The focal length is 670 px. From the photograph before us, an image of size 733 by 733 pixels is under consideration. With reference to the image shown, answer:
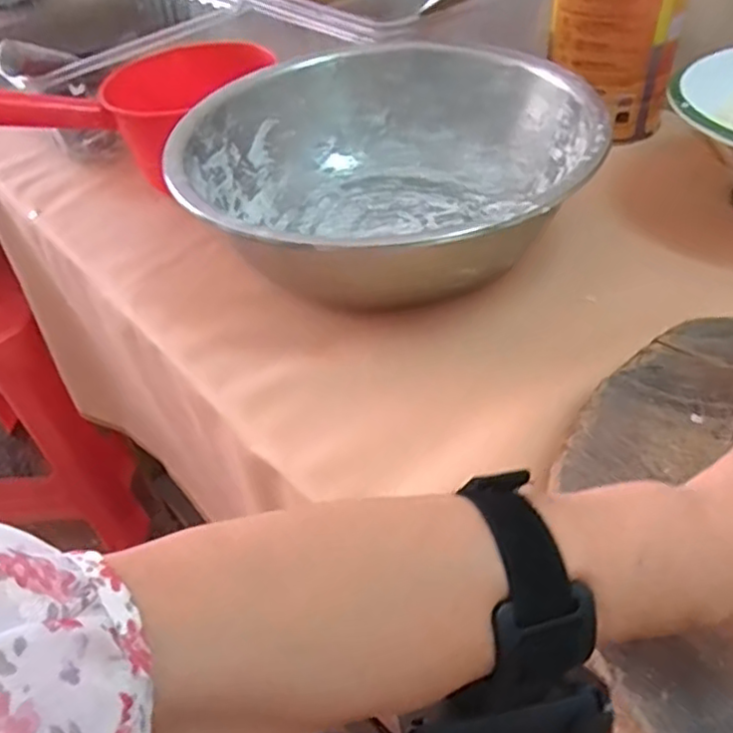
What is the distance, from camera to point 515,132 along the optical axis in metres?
0.614

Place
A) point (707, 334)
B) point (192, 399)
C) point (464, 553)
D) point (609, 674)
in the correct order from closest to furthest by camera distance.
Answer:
point (464, 553)
point (609, 674)
point (707, 334)
point (192, 399)

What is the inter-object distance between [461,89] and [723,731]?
59.1 cm

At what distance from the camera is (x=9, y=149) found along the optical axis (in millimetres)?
793

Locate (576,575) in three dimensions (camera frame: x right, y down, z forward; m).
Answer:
(0.068, 0.067, 0.214)

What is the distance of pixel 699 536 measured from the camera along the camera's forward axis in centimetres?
22.8

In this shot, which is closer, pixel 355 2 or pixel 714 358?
pixel 714 358

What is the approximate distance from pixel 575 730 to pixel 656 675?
0.064 meters

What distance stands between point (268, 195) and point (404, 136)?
6.13 inches

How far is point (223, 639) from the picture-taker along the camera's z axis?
6.90 inches

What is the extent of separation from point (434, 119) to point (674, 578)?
0.568m

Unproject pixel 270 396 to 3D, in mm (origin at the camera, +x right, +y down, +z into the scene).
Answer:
(-68, 22, 471)

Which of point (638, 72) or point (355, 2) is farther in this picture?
point (355, 2)

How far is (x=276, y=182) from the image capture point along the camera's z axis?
654 mm

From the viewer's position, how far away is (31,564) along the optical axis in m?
0.158

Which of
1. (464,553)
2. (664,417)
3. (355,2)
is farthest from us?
(355,2)

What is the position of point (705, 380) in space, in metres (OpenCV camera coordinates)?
(0.200, 0.009, 0.393)

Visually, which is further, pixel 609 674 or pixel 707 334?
pixel 707 334

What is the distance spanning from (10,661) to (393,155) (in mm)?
621

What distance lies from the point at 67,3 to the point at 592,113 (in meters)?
0.806

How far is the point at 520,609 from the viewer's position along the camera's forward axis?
0.205m

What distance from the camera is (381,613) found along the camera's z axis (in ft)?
0.622

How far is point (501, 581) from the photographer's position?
0.210 m
